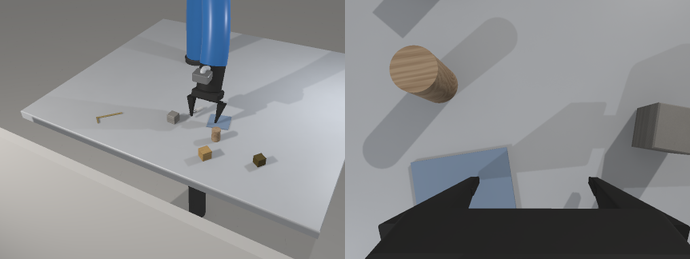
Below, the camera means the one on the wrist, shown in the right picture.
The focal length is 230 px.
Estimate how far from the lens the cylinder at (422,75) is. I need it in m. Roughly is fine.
0.12 m
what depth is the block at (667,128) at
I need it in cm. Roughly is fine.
13 cm
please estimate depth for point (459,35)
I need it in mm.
162 mm
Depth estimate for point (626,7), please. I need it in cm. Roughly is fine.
16 cm
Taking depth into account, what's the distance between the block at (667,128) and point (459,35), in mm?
147 mm
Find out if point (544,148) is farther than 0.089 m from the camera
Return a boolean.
true
